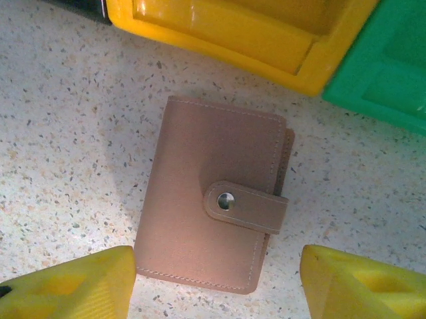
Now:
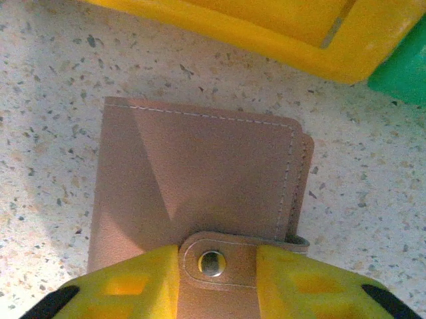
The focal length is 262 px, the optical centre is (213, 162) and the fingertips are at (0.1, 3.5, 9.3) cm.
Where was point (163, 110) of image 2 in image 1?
[203, 105]
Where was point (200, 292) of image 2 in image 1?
[216, 221]
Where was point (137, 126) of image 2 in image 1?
[187, 113]
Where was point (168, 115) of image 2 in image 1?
[206, 108]
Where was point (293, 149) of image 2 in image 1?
[280, 134]
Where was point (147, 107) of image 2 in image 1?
[194, 102]
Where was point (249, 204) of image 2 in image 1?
[251, 166]
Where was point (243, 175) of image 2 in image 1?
[249, 147]
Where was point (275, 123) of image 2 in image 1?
[270, 117]
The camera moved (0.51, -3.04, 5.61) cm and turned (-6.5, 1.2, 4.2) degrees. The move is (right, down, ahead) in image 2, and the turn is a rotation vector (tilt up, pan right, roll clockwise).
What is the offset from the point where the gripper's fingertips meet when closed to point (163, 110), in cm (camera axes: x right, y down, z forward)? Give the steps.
Match in image 1: (203, 105)
Lens distortion: small
With the camera's turn undone = (203, 105) rotated by (6.5, -1.2, -4.2) degrees = (192, 74)
Shift in y = 74 − 110 = -36 px
Pixels from centre = 74 − 162 = -88 px
Depth = (focal length × move down − pixels from centre × move ahead) / shift = (262 × (-3.04) − (-88) × 5.61) / (-36) = (-796.48 − (-493.68)) / (-36) = -302.8 / (-36) = 8.4 cm
Right of the camera = (x − centre x) × depth / focal length = (163 − 213) × 8.4 / 262 = -1.6 cm
Down from the camera = (y − centre y) × depth / focal length = (110 − 162) × 8.4 / 262 = -1.7 cm
From the fingertips = (right, down, depth) − fingertips = (-1.6, -1.7, 8.4) − (0.1, 3.5, 9.3) = (-1.7, -5.2, -0.9) cm
Would the fingertips close on that exact spot? no
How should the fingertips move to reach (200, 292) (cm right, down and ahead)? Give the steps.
Match in image 1: (216, 221)
Lens distortion: small
With the camera's turn undone = (216, 221) rotated by (6.5, -1.2, -4.2) degrees = (214, 190)
Shift in y = 190 − 292 = -102 px
Pixels from centre = 190 − 162 = 28 px
Depth = (focal length × move down − pixels from centre × move ahead) / shift = (262 × (-3.04) − 28 × 5.61) / (-102) = (-796.48 − 157.08) / (-102) = -953.56 / (-102) = 9.3 cm
Right of the camera = (x − centre x) × depth / focal length = (200 − 213) × 9.3 / 262 = -0.5 cm
Down from the camera = (y − centre y) × depth / focal length = (292 − 162) × 9.3 / 262 = 4.6 cm
From the fingertips = (right, down, depth) − fingertips = (-0.5, 4.6, 9.3) − (0.1, 3.5, 9.3) = (-0.6, 1.1, 0.0) cm
Would the fingertips close on that exact spot? maybe
